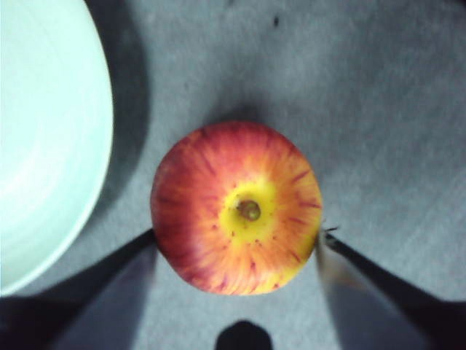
Input: What's the actual width across the apple, in metres? A rough figure will do.
Output: 0.06m
